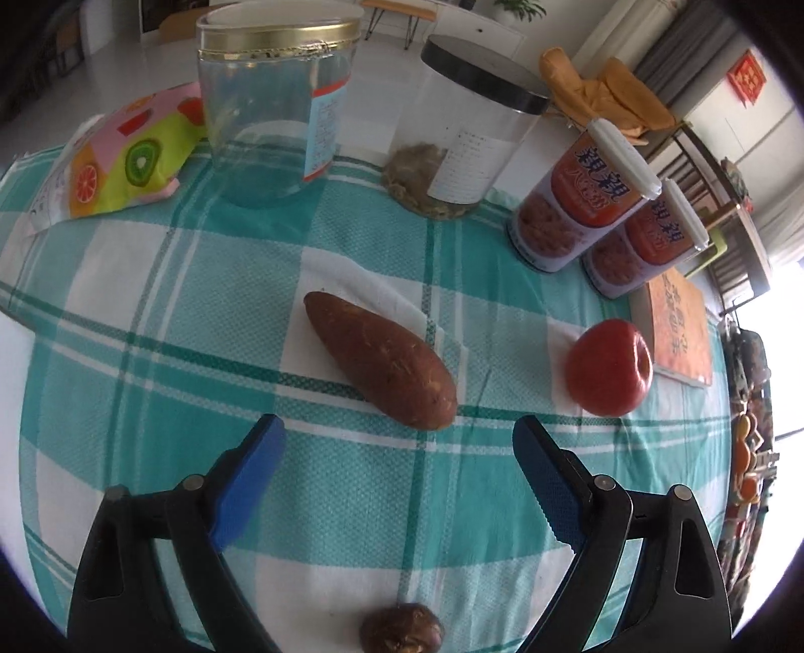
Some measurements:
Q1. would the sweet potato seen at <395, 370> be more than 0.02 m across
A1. Yes

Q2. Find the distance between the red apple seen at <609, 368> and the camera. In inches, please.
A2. 6 in

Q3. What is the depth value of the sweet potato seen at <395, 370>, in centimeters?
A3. 13 cm

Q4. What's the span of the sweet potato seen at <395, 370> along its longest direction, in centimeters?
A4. 9 cm

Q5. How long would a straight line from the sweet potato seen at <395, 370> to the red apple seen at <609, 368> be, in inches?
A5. 5 in

